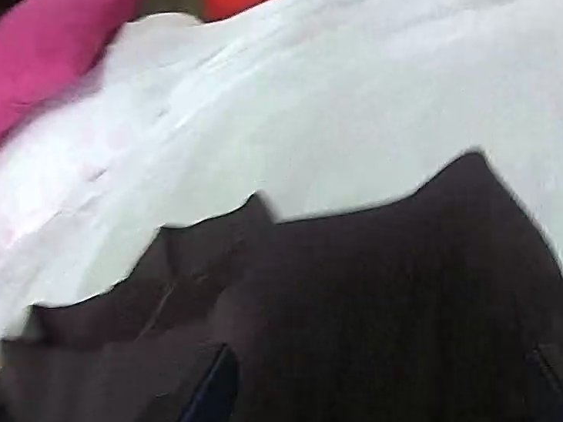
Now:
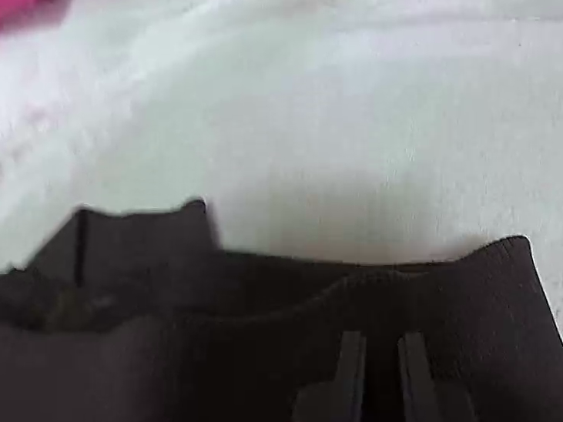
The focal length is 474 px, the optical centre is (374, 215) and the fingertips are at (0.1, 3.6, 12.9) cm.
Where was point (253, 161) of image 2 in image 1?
[297, 161]
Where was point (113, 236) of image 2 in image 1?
[195, 238]
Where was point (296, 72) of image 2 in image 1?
[317, 88]
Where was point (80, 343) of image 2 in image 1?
[191, 328]
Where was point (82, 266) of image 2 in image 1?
[175, 266]
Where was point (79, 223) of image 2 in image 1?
[165, 238]
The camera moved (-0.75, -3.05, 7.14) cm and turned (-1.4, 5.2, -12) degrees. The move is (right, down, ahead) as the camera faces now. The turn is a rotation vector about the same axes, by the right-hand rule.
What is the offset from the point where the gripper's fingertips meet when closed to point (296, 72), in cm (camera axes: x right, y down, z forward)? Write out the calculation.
Same point in image 1: (317, 88)
Lens distortion: small
With the camera's turn undone = (317, 88) rotated by (1.4, -5.2, 12) degrees = (302, 60)
Shift in y = 60 - 72 = -12 px
Pixels from centre = 60 - 215 = -155 px
Depth = (focal length * move down - pixels from centre * move ahead) / shift = (474 * (-3.05) - (-155) * 7.14) / (-12) = (-1445.7 - (-1106.7)) / (-12) = -339 / (-12) = 28.2 cm
Right of the camera ≈ -4.8 cm
Down from the camera ≈ -9.0 cm
From the fingertips = (right, down, depth) - fingertips = (-4.8, -9.0, 28.2) - (0.1, 3.6, 12.9) = (-4.9, -12.6, 15.3) cm
Between the fingers? no
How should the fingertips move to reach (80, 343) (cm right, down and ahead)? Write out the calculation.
Same point in image 1: (191, 328)
Lens distortion: too large to triangulate
Depth by eye ≈ 14.0 cm
Right of the camera ≈ -10.4 cm
Down from the camera ≈ 4.6 cm
From the fingertips = (right, down, depth) - fingertips = (-10.4, 4.6, 14.0) - (0.1, 3.6, 12.9) = (-10.5, 1.0, 1.1) cm
Between the fingers? no
